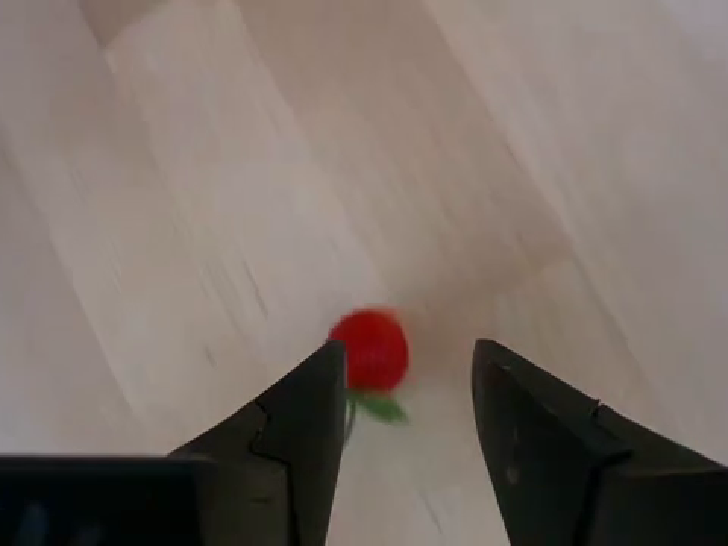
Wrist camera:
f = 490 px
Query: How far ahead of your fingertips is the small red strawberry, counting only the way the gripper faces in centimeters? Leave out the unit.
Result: 2.0
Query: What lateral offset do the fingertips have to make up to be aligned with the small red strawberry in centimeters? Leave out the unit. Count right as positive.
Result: -0.9
